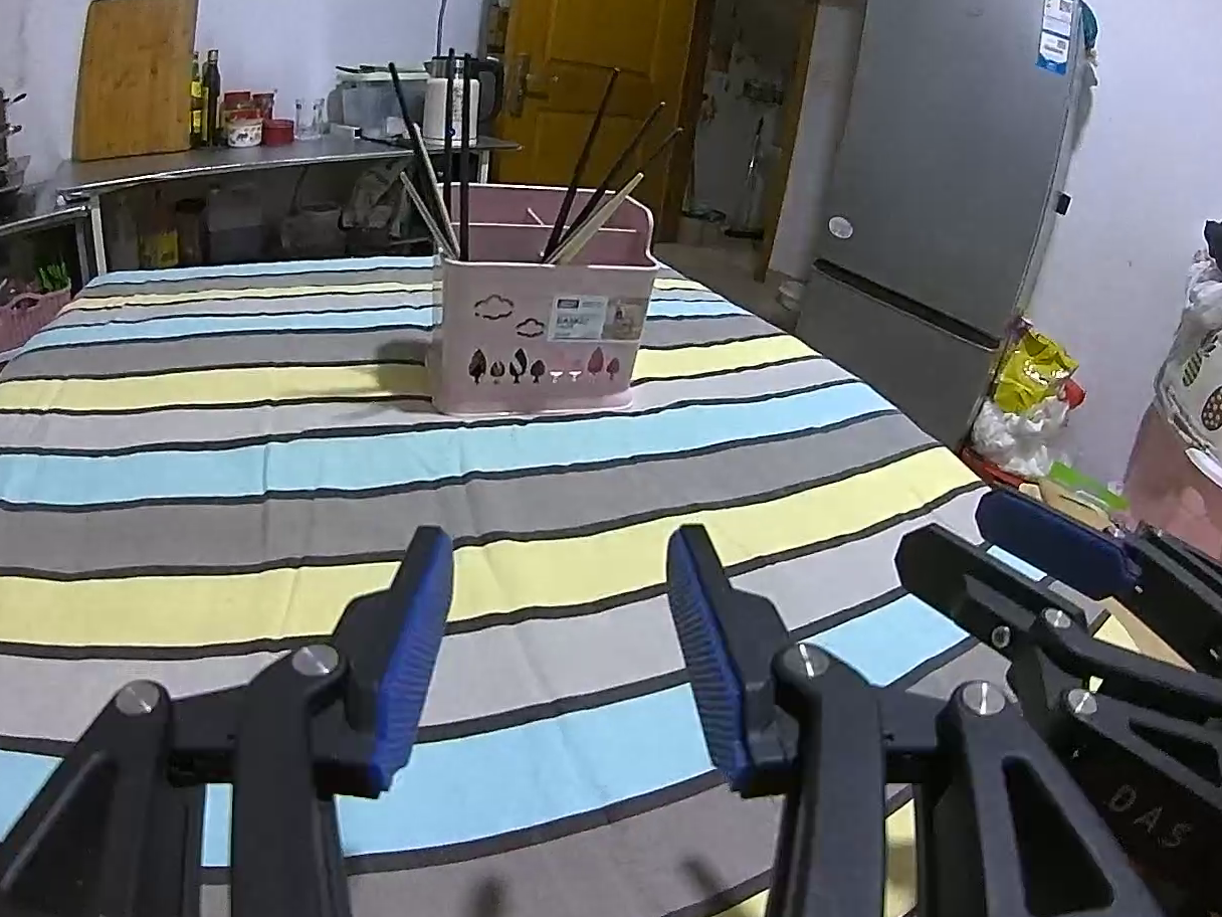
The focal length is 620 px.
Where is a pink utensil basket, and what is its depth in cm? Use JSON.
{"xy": [528, 338], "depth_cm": 40.7}
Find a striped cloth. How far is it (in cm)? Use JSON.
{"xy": [215, 455], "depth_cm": 33.2}
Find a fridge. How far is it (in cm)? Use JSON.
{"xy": [942, 201], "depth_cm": 106.4}
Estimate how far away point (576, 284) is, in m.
0.394
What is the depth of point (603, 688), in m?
0.240
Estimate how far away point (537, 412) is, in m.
0.429
